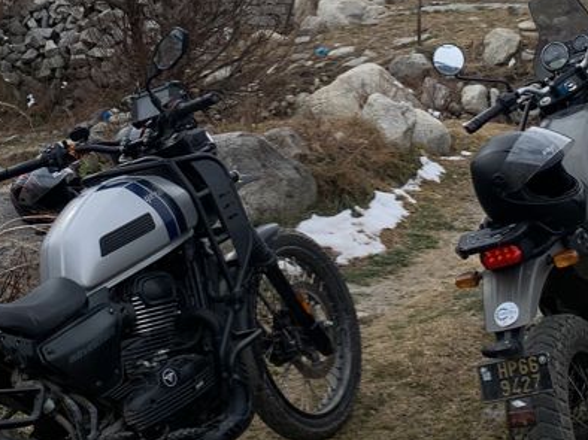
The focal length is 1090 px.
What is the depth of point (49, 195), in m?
3.473
